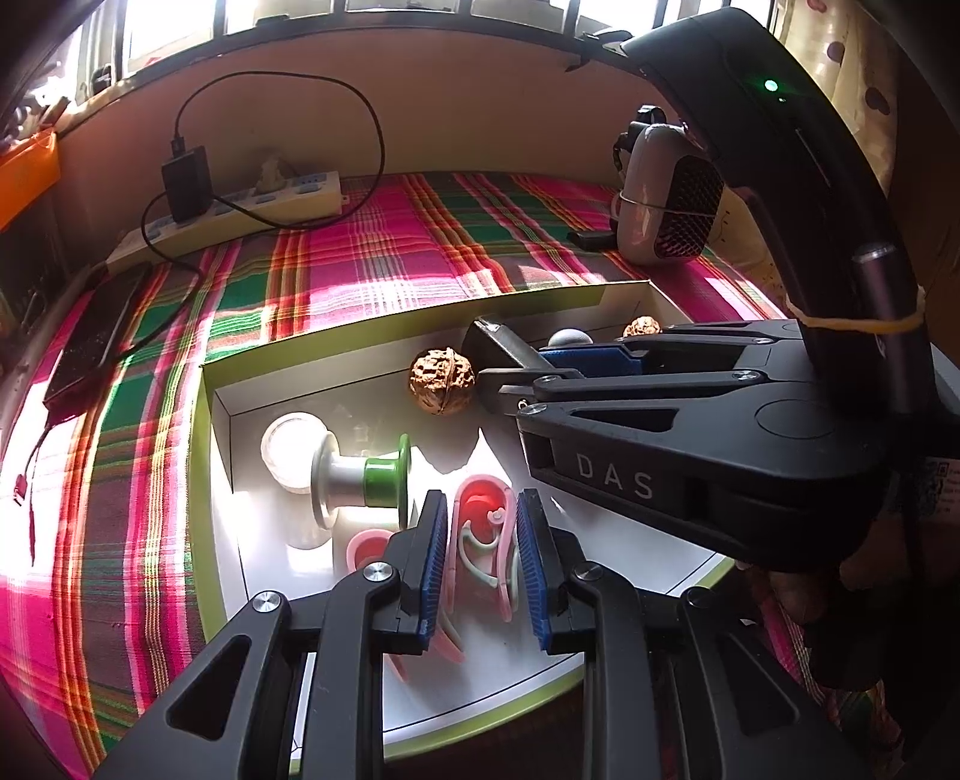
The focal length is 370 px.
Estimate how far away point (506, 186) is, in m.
0.381
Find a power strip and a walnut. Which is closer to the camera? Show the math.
Power strip: at (311, 196), depth ≈ 26.0 cm
Walnut: at (441, 375), depth ≈ 14.5 cm
Compare the depths: 14.5 < 26.0
Answer: walnut
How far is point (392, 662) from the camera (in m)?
0.091
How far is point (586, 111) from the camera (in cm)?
36.4
